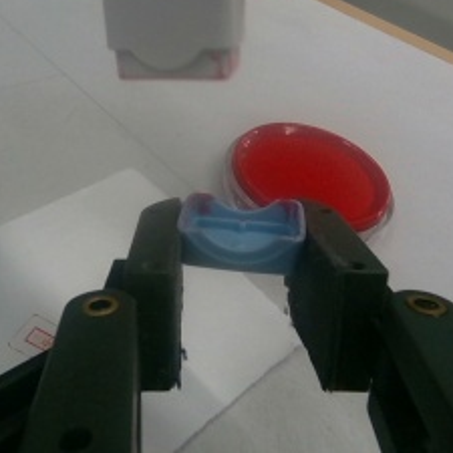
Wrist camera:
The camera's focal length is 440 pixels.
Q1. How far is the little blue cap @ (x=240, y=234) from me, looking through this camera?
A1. Close to 8.1 centimetres.

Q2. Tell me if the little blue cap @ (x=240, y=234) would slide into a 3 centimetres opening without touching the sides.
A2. yes

